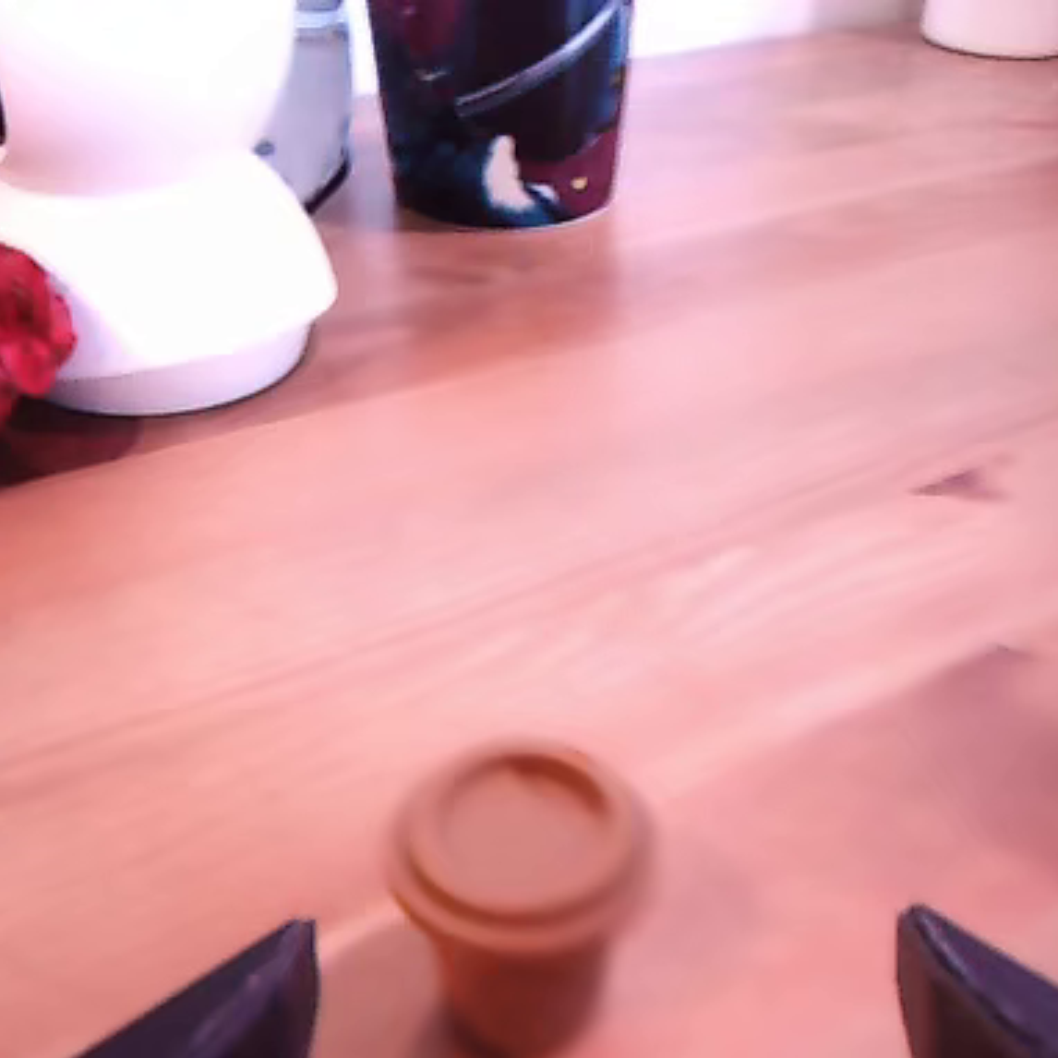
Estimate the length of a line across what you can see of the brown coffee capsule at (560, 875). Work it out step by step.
True span ≈ 2.6 cm
Opposite edges: (433, 938), (645, 834)
Span in the image = √((645 - 433)² + (938 - 834)²) = 236 px
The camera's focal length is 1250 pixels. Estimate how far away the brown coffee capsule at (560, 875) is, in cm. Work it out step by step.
Depth = focal length · true span / span in the image = 1250 · 2.6 / 236 = 13.8 cm
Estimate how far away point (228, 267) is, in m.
0.27
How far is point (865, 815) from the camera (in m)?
0.19
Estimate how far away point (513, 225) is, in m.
0.37
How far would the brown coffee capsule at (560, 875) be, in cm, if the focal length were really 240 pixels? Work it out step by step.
Depth = focal length · true span / span in the image = 240 · 2.6 / 236 = 2.6 cm
